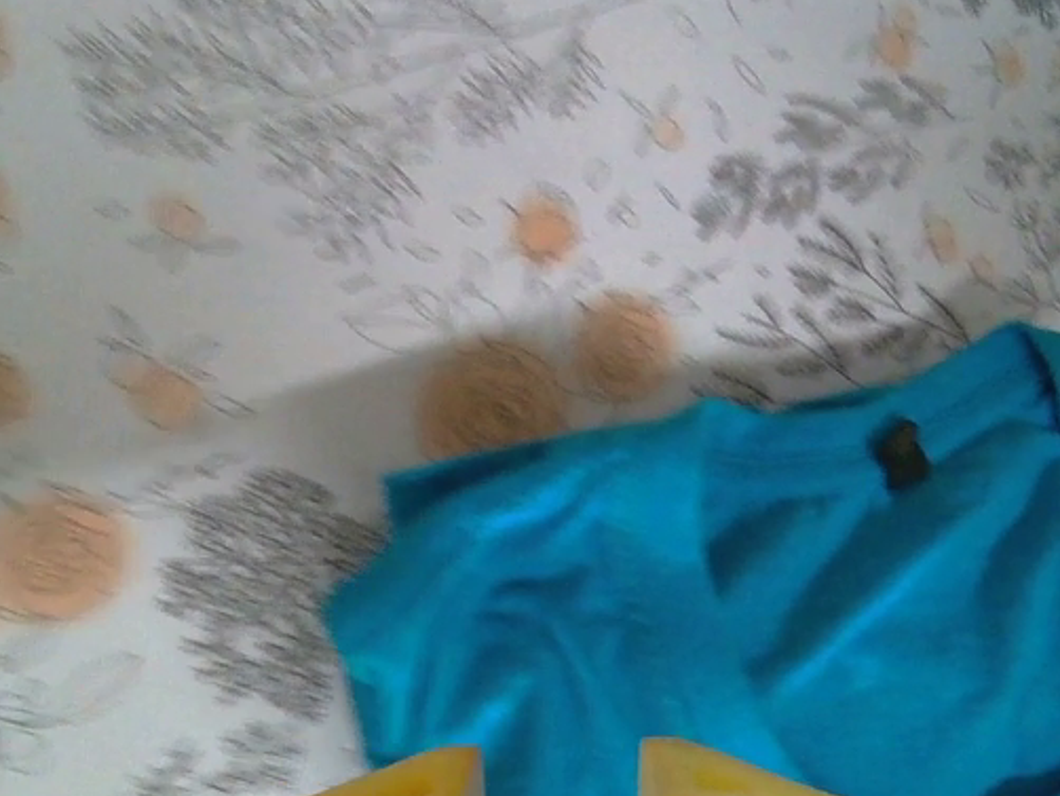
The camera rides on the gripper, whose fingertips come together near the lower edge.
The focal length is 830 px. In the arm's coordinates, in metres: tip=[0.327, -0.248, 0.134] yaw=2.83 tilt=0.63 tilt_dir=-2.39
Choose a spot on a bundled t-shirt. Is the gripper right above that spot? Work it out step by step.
Bundled t-shirt: pixel (923, 596)
Going straight down, the gripper lands at: (443, 692)
Gap right in the picture ≈ 0.117 m
Gap up in the picture ≈ 0.016 m
Picture right, in the arm's axes = (cos(yaw), sin(yaw)) = (cos(2.83), sin(2.83)) = (-0.952, 0.307)
Picture up, in the arm's axes = (-sin(yaw), cos(yaw)) = (-0.307, -0.952)
Move = gap right × picture right + gap up × picture up = 0.117 × (-0.952, 0.307) + 0.016 × (-0.307, -0.952) = (-0.116, 0.021) m
Target = tip + move = (0.327, -0.248) + (-0.116, 0.021) = (0.211, -0.227) m
Length of the move = √((-0.116)² + 0.021²) = 0.118 m
Lined up (within 0.02 m)? 0.118 ≥ 0.02, so no
